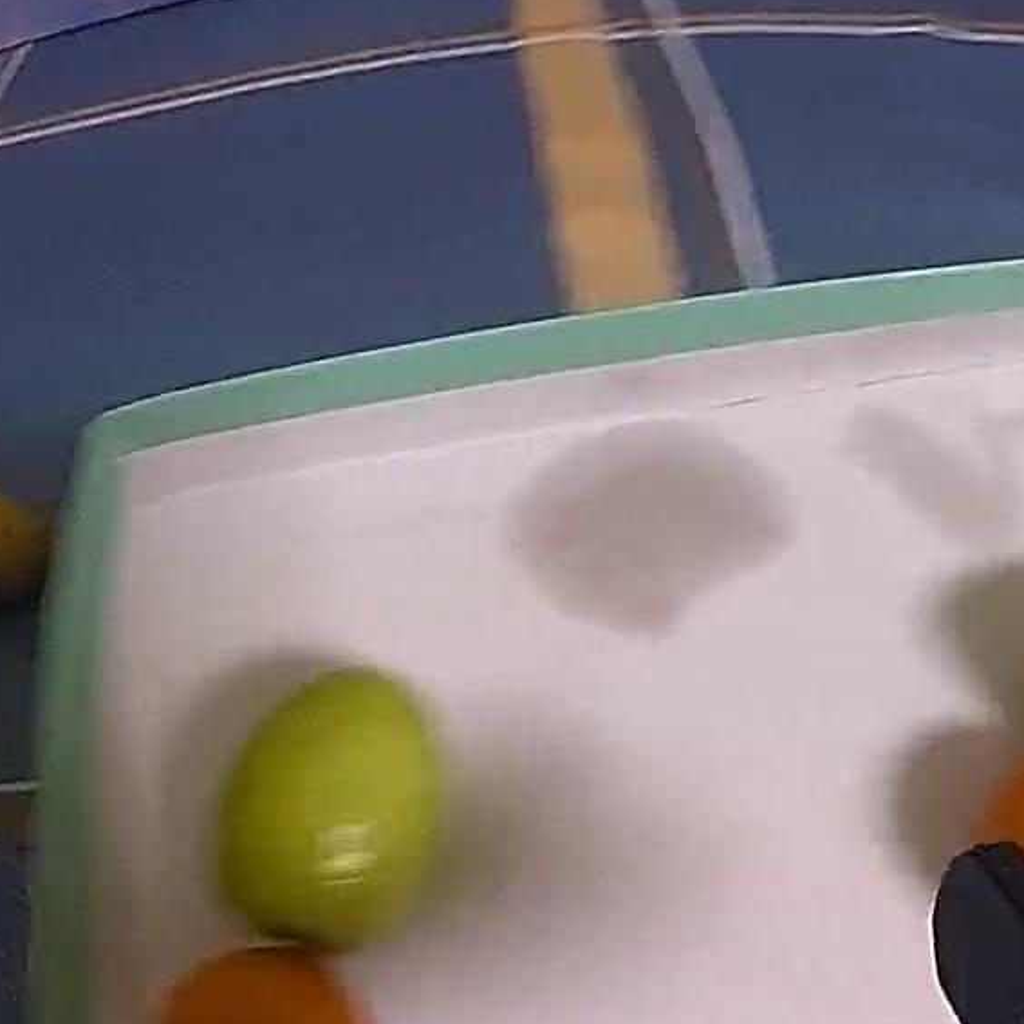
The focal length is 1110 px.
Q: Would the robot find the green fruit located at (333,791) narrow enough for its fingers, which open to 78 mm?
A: yes
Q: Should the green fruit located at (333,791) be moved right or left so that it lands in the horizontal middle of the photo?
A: right
